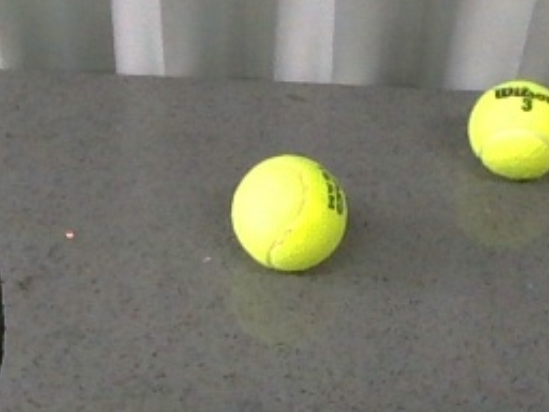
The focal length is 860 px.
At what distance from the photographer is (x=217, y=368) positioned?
448mm

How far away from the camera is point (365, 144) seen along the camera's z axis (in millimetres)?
636

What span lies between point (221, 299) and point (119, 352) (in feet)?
0.221

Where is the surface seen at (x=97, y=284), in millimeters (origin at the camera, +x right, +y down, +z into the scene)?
(-100, 44, 492)

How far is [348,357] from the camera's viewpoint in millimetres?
461

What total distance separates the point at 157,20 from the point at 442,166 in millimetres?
246

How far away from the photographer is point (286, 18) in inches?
26.56

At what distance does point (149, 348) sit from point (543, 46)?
0.421 metres

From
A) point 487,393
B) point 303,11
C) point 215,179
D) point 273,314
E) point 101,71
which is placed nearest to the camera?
point 487,393

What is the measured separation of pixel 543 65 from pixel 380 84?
13.5 cm

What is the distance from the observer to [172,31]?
0.670 metres

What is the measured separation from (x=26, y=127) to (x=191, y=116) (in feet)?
0.400

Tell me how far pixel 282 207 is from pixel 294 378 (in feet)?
0.302

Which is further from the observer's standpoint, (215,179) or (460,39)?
(460,39)

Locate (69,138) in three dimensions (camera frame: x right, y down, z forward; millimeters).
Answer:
(-147, -49, 613)

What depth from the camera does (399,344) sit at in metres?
0.471

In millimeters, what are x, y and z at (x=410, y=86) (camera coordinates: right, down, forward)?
(115, -101, 721)

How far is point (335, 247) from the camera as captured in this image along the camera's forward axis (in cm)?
50.2

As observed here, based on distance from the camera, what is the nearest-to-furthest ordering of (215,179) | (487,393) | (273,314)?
(487,393) → (273,314) → (215,179)

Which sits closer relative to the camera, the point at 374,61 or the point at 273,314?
the point at 273,314

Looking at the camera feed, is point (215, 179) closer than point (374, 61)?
Yes

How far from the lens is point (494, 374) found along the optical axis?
1.504 feet

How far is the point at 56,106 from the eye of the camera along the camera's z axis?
648 millimetres
